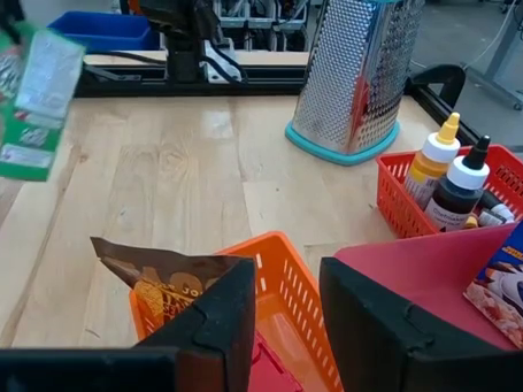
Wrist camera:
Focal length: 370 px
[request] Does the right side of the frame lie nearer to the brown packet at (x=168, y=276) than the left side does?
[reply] no
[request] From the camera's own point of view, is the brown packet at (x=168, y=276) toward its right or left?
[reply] left
